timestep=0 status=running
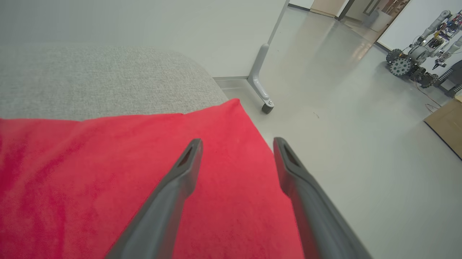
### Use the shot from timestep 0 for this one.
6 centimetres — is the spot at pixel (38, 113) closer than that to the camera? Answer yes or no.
No.

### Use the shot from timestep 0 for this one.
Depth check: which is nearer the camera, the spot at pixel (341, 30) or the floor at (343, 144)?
floor at (343, 144)

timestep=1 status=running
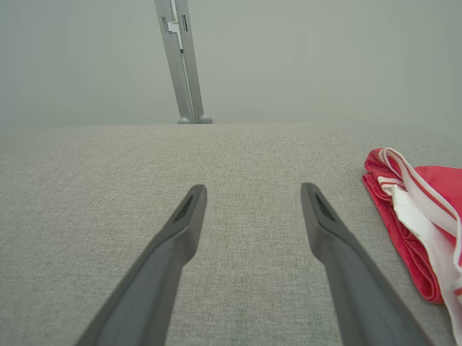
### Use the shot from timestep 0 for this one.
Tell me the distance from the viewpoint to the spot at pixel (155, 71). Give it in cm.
23.1

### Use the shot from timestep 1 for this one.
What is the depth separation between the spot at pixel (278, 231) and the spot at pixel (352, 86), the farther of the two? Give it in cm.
42.4

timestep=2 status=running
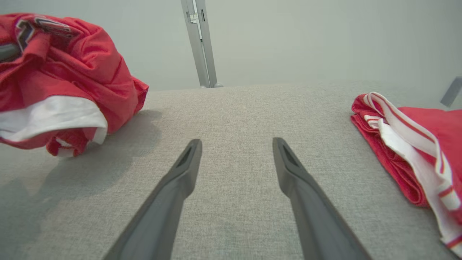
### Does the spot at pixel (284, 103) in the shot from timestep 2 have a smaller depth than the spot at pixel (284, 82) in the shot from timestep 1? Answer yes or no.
Yes.

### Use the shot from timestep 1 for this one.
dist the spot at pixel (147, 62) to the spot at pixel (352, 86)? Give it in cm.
57.0

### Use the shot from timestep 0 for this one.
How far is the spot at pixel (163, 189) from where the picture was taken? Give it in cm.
7.2

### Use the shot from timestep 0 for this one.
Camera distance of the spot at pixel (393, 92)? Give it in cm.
170.5

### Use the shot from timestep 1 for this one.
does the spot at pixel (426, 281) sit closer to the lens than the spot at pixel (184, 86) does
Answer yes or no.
Yes.

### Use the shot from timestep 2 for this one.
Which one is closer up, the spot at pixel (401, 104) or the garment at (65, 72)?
garment at (65, 72)

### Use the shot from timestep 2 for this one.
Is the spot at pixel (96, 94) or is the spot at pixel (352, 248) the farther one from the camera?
spot at pixel (96, 94)

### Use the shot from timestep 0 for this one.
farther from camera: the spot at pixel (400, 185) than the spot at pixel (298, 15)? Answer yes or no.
No.

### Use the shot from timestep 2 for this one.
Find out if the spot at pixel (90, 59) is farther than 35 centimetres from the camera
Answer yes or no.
No.

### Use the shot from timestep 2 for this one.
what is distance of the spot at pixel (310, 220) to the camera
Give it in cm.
6.4

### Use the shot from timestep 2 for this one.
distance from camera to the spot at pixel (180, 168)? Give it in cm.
8.3

